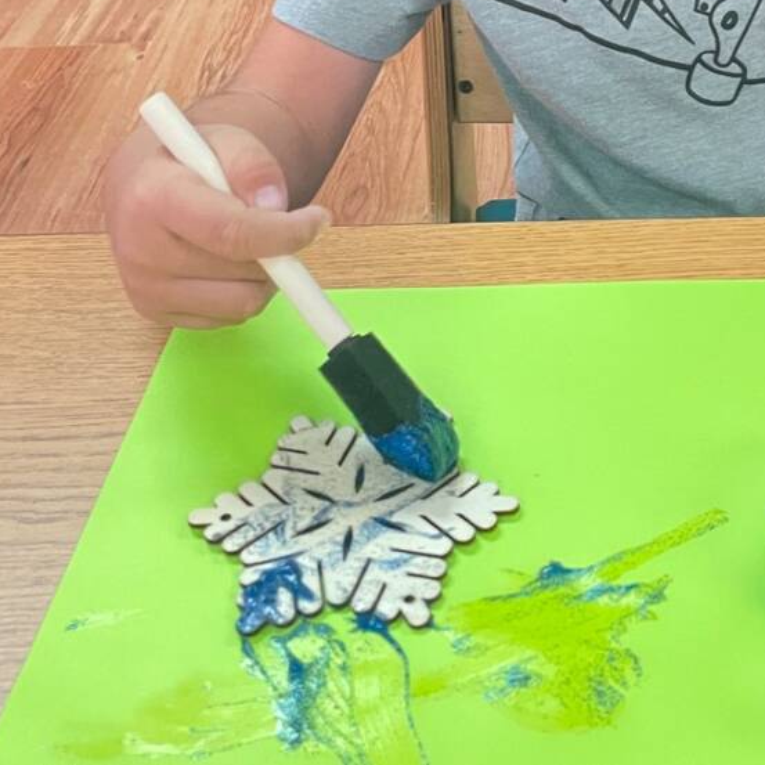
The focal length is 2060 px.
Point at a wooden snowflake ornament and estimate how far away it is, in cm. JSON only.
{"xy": [345, 529], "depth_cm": 61.9}
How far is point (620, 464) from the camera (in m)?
0.64
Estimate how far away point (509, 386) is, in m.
0.67
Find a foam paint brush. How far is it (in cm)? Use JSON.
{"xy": [349, 350], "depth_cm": 63.4}
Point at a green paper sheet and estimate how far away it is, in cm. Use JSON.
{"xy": [596, 511], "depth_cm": 62.0}
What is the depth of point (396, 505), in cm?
62.7
